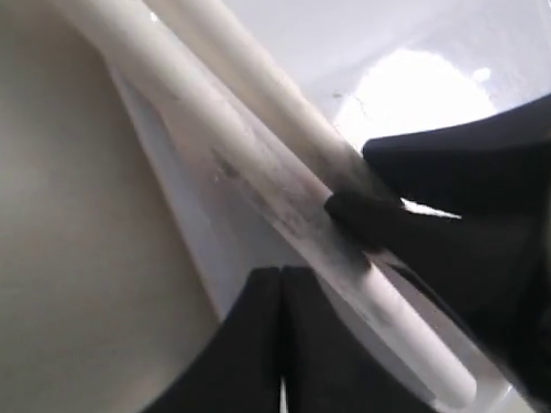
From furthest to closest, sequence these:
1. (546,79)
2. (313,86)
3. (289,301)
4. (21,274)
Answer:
(546,79) > (313,86) > (21,274) > (289,301)

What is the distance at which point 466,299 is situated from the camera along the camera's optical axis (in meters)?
0.110

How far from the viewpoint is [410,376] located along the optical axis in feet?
0.619

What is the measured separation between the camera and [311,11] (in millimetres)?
180

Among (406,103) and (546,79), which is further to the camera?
(546,79)

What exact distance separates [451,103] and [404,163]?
96 mm

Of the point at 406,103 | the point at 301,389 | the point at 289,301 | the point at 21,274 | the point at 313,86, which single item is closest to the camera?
the point at 301,389

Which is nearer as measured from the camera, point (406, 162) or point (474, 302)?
point (474, 302)

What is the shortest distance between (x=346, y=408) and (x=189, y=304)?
84 mm

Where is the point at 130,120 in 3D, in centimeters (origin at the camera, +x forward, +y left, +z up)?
(13.7, 3.7, 2.2)

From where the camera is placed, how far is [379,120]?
197 millimetres

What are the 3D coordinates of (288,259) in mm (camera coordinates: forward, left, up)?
(157, -4, -15)

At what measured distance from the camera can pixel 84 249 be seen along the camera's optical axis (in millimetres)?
131

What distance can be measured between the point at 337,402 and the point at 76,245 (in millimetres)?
82

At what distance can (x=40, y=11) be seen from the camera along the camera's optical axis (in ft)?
0.415

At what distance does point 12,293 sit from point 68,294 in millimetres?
12

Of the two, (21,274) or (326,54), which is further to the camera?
(326,54)

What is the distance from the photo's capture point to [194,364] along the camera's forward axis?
0.081 metres

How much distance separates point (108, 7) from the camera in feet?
0.349

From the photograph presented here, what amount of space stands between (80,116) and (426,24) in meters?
0.150

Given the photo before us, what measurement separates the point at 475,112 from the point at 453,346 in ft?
0.326

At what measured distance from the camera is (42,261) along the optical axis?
12.5cm

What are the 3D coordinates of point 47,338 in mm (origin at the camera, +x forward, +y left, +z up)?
(125, 51, -29)
